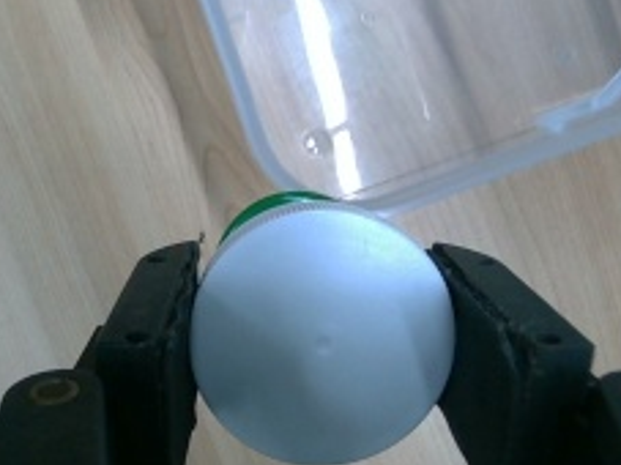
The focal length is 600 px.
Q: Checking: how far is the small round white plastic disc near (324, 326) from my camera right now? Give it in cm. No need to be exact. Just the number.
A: 8
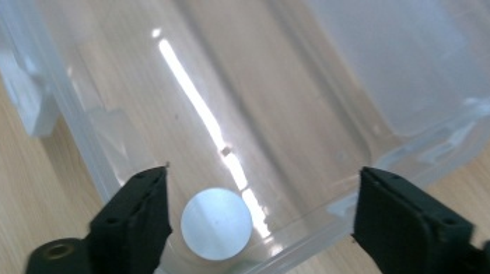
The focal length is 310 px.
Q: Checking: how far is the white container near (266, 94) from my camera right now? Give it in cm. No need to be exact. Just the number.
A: 25
